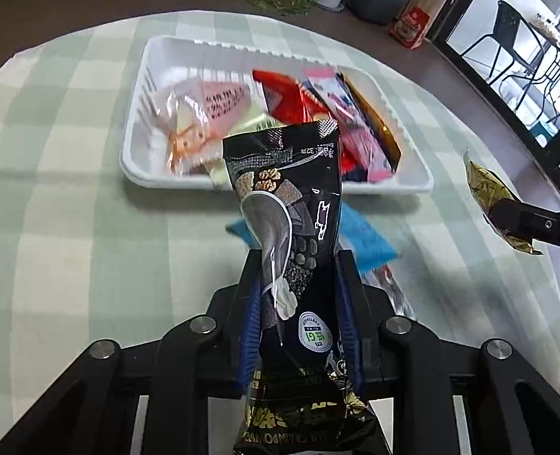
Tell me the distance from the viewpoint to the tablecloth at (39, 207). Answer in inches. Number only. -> 7.5
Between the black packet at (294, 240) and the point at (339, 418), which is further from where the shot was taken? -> black packet at (294, 240)
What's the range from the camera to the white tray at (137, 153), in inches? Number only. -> 8.6
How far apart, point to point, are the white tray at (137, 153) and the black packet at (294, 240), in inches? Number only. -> 6.3
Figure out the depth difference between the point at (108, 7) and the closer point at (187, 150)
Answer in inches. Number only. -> 36.8
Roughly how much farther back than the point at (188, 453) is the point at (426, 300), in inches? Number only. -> 8.3
